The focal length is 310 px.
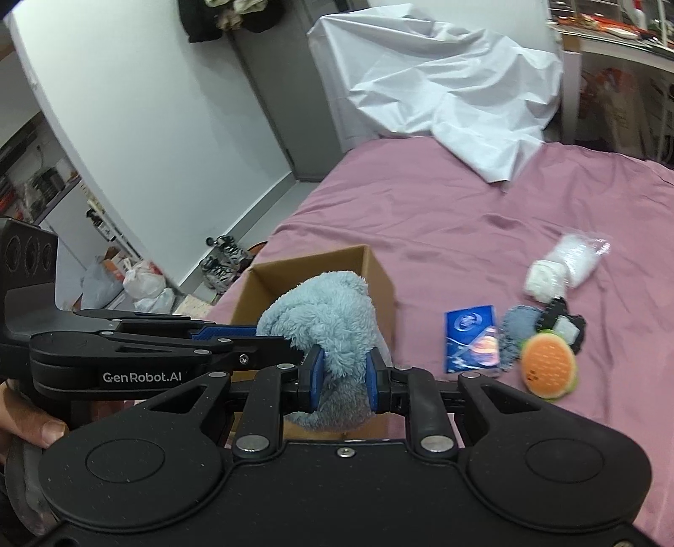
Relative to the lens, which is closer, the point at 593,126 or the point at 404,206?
the point at 404,206

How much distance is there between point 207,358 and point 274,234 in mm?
503

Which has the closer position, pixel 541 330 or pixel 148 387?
pixel 148 387

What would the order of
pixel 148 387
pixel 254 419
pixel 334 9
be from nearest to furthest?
pixel 254 419, pixel 148 387, pixel 334 9

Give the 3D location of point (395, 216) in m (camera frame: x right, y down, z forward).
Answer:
(0.080, -0.099, 0.500)

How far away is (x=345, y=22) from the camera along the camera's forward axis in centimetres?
63.2

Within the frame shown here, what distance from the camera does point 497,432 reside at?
0.185ft

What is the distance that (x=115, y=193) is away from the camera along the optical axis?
1034 mm

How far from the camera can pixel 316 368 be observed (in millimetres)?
111

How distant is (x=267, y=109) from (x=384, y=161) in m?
1.226

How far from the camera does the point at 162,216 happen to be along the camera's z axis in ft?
4.077

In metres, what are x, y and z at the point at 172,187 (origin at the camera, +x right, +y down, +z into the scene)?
(-0.794, -0.414, 1.247)

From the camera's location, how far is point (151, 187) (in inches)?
45.85

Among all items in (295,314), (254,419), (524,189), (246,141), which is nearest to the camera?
(254,419)

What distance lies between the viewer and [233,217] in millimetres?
1554

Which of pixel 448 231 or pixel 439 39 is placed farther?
pixel 439 39

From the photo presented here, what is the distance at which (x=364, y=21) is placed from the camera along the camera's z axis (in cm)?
64.6

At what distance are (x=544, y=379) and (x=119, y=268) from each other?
6.459 feet

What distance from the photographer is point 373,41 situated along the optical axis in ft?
2.236

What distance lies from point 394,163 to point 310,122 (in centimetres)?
103.5

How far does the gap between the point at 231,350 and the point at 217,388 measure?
0.192 feet

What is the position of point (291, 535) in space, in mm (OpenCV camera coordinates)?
(-8, 38, 35)
